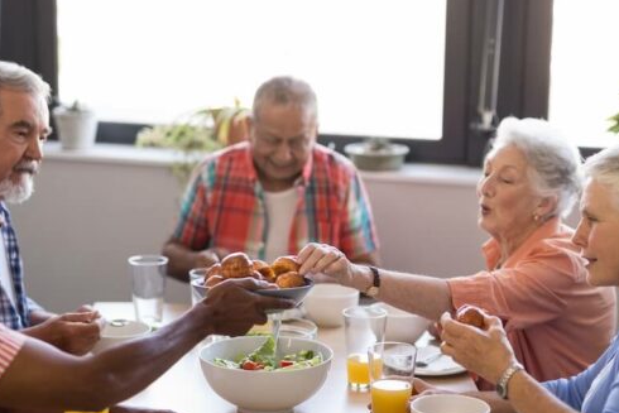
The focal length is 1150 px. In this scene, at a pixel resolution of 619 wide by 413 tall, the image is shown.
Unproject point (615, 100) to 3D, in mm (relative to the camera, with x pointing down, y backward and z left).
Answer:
(-362, -3940, -1045)

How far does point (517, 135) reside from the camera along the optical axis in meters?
2.85

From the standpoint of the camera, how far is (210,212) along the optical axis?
3668mm

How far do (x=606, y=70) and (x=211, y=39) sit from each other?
4.69 feet

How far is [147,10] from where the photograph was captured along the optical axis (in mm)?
4321

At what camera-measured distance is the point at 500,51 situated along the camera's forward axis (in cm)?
403

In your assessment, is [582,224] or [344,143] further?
[344,143]

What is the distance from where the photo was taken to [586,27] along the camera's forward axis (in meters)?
3.94

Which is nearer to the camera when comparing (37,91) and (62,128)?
(37,91)

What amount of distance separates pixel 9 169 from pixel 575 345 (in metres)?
1.44

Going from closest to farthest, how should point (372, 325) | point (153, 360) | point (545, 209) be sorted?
point (153, 360), point (372, 325), point (545, 209)

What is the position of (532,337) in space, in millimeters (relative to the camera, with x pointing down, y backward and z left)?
(308, -2696, -523)

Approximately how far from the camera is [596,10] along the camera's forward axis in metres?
3.93

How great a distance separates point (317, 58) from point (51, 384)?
2568mm

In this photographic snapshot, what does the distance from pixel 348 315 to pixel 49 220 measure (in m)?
2.02

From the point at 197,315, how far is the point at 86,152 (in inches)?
89.2

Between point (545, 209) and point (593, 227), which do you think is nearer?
point (593, 227)

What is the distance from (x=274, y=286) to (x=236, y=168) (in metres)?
1.48

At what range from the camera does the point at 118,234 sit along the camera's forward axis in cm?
420

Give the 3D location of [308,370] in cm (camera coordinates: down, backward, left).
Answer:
(31, -219, 0)

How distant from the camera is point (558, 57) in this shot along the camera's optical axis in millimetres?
3986

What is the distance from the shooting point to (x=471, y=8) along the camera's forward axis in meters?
4.03

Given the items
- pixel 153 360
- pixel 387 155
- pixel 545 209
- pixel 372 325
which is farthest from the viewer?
pixel 387 155
